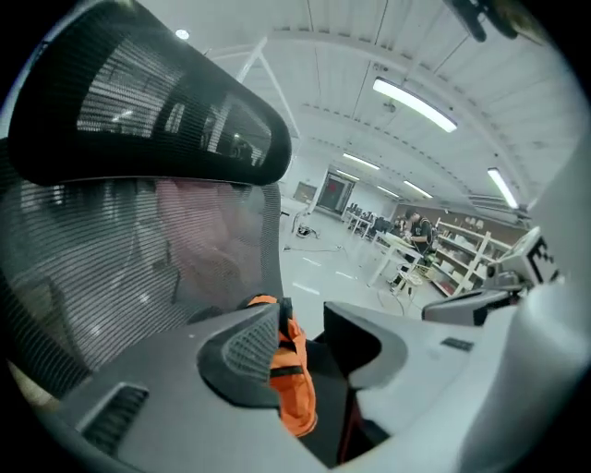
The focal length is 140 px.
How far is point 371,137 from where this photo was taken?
2636mm

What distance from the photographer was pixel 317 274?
1.916m

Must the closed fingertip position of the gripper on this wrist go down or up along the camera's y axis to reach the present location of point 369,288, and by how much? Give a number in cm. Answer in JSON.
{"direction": "down", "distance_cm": 80.2}

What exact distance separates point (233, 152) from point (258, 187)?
123mm

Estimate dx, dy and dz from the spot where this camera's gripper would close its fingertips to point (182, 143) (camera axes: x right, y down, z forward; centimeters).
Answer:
(-14.1, -15.8, 0.6)

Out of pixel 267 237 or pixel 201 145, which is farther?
pixel 267 237

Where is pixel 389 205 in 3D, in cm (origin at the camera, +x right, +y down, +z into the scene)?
(332.2, -106.3, 448.6)

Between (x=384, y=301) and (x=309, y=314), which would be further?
(x=384, y=301)

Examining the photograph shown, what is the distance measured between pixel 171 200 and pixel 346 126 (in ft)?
11.988

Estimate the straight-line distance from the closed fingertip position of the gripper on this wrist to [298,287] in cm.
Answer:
153.9

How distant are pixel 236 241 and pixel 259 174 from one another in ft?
0.468

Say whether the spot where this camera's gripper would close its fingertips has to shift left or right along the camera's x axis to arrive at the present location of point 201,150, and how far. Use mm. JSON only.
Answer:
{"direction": "left", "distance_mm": 134}

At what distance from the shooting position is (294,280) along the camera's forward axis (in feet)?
5.369

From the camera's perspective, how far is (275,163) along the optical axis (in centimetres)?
25.3

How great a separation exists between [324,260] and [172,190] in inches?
93.67

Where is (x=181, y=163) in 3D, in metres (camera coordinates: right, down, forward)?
(-0.143, -0.089, 0.131)

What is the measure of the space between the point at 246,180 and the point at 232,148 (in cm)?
7.1

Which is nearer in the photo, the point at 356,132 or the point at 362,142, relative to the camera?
the point at 356,132

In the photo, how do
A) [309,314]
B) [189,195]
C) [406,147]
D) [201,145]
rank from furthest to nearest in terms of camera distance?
[406,147] → [309,314] → [189,195] → [201,145]

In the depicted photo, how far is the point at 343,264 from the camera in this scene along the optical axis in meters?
2.502

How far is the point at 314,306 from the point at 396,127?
346.7cm

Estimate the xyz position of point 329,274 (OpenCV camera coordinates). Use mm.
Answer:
(469, 601, 2010)

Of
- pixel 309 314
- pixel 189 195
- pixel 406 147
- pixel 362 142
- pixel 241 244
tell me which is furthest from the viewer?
pixel 362 142

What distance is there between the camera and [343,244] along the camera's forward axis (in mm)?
3613

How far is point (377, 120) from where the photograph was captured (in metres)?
2.121

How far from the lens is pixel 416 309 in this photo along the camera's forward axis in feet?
5.734

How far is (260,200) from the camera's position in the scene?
32.6cm
